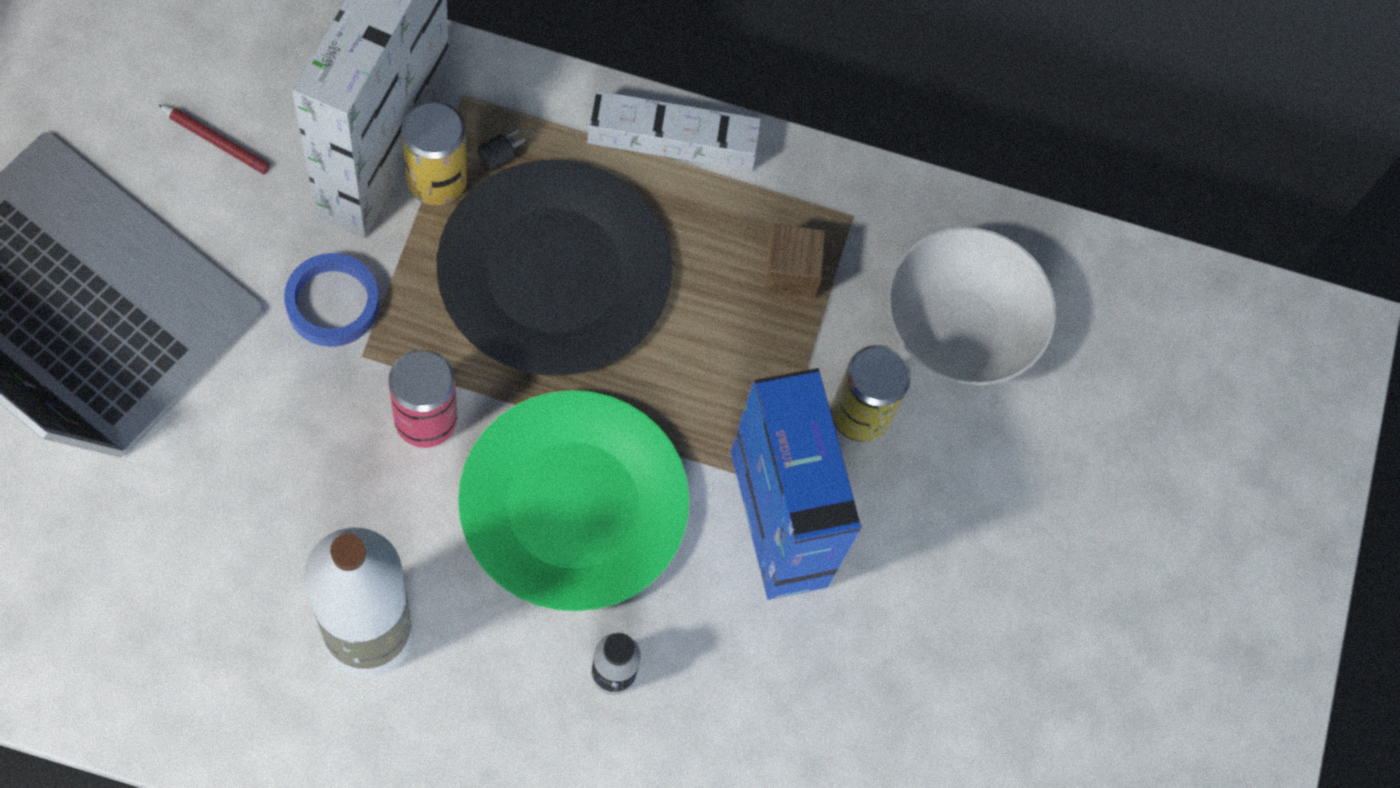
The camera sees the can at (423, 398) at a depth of 2.1 m.
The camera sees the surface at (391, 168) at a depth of 2.2 m.
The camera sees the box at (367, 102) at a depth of 2.0 m.
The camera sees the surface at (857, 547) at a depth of 2.2 m.
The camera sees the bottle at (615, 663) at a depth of 2.0 m.
